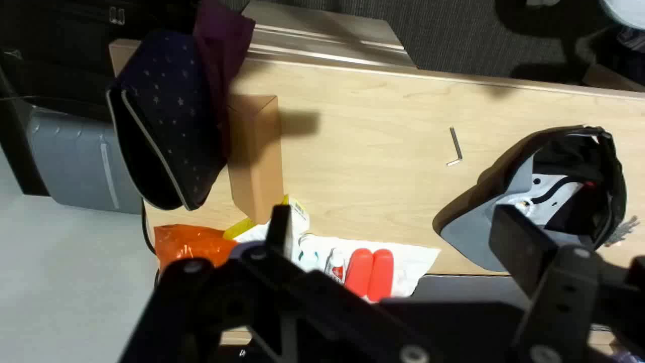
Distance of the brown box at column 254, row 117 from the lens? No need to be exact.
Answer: 42 centimeters
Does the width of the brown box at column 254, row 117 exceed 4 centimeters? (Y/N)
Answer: Y
